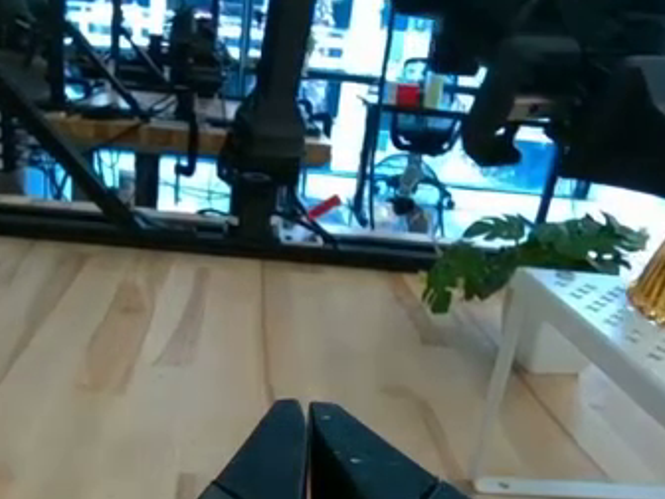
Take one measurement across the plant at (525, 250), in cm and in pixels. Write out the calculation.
True span ~ 16.1 cm
Endpoints: (429, 273), (627, 227)
Apparent span = sqrt((627 - 429)**2 + (273 - 227)**2) = 203 px
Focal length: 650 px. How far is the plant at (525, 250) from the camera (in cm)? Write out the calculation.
Depth = focal length * true span / apparent span = 650 * 16.1 / 203 = 51.6 cm
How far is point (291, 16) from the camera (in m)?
0.64
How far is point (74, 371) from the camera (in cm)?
47.6
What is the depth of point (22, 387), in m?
0.45
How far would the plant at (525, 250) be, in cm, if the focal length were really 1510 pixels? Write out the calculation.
Depth = focal length * true span / apparent span = 1510 * 16.1 / 203 = 119.8 cm
